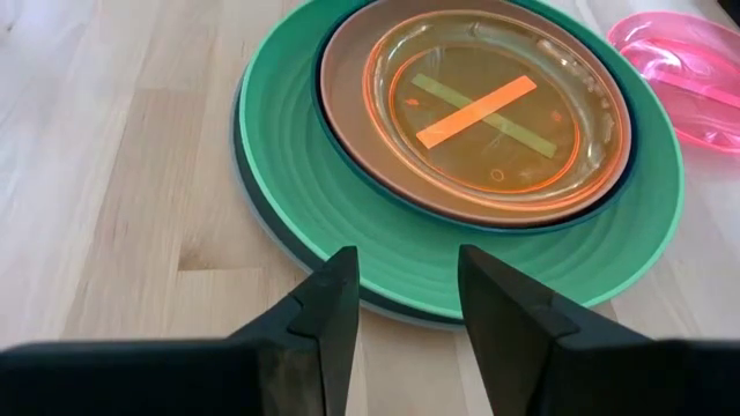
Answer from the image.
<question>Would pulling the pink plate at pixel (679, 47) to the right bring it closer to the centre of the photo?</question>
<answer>no</answer>
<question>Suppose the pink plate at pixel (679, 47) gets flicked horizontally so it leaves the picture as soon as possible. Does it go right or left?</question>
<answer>right</answer>
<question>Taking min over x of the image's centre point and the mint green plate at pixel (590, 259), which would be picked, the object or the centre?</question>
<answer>the centre</answer>
